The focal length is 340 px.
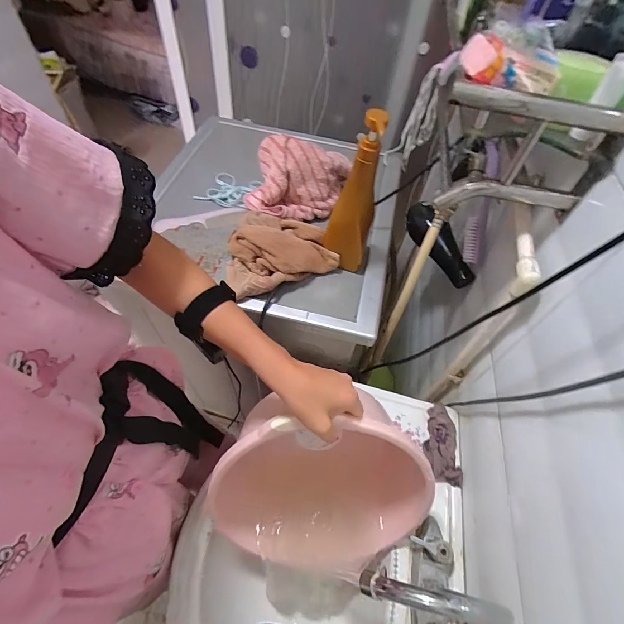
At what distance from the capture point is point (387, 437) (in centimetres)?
40.4

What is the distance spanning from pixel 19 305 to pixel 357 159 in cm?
47.3

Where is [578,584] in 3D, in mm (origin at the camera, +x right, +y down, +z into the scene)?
(397, 406, 500)

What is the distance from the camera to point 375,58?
1.145 m

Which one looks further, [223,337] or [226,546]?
[226,546]

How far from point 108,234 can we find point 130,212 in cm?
2.6

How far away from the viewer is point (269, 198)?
0.711m

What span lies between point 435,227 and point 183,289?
1.480 ft

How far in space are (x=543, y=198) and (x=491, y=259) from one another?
26.3 cm

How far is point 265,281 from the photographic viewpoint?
24.48 inches

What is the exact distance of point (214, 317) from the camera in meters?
0.356

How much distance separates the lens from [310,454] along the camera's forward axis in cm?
63.8

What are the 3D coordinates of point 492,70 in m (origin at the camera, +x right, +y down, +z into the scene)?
(0.203, -0.272, 0.378)

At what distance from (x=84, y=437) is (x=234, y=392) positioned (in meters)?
0.693

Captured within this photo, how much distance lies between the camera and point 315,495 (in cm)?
60.6

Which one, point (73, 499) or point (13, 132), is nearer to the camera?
point (13, 132)

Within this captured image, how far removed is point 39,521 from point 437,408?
617 millimetres

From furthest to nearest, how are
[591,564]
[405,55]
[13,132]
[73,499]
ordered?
[405,55] → [591,564] → [73,499] → [13,132]

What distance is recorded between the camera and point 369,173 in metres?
0.548

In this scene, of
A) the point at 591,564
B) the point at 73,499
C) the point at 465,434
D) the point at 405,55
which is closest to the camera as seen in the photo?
the point at 73,499

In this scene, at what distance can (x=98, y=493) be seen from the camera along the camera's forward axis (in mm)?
346

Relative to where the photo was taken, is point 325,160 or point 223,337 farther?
point 325,160

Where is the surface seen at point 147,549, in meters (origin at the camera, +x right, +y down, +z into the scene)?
(-0.192, 0.276, 0.393)
